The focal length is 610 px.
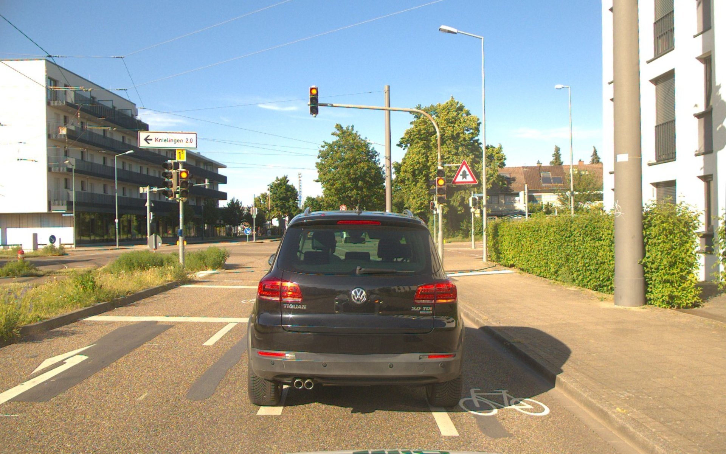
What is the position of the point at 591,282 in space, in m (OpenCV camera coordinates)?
(4.87, 1.22, 13.35)

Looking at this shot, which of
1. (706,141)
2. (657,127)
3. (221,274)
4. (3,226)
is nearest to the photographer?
(706,141)

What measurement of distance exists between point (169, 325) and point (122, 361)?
2.51 m

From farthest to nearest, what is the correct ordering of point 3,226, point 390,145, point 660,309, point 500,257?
1. point 3,226
2. point 390,145
3. point 500,257
4. point 660,309

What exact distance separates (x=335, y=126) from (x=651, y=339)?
62.9m

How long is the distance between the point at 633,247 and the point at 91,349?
28.7 ft

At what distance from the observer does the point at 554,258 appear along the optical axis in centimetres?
1574

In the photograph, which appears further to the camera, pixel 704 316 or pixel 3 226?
pixel 3 226

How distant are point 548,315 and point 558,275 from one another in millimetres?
6339

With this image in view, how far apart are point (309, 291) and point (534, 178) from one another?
73008mm

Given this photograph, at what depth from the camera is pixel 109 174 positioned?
6820 cm

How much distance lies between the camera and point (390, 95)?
51.8 meters

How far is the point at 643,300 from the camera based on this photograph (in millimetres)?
10684

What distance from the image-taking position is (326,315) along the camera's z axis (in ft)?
15.2

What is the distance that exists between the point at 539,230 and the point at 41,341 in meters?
12.8

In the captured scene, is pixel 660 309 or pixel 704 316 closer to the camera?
pixel 704 316

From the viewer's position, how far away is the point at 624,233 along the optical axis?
1083 cm

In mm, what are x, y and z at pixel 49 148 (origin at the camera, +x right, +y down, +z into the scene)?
(-29156, -6481, 55683)

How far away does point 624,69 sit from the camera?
1080cm

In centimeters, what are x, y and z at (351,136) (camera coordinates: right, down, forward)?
(-188, -914, 6723)

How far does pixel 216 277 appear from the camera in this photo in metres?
18.7

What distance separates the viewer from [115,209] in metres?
65.8

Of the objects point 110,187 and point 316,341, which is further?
point 110,187
